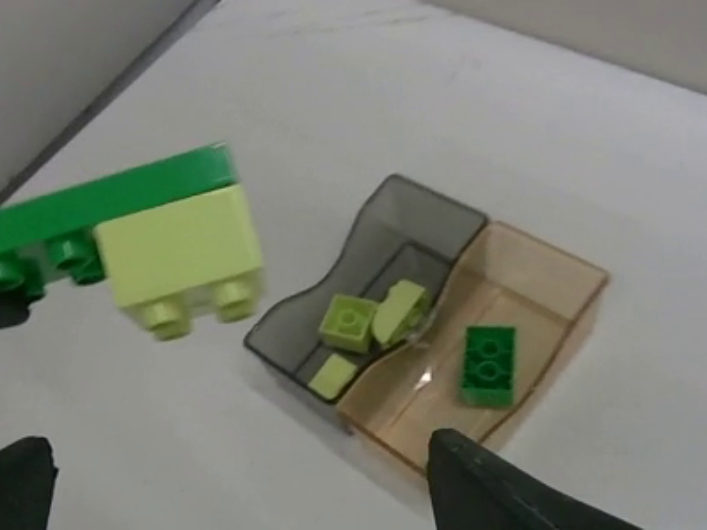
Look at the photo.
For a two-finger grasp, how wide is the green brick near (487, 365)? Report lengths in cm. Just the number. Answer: 3.2
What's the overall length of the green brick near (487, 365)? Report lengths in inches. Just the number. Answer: 2.1
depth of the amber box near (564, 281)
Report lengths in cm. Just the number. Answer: 42.9
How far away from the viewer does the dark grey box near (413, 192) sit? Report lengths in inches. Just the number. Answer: 18.6
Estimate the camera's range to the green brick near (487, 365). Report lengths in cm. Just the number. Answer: 43.7
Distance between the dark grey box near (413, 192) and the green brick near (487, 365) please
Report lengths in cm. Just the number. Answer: 12.7
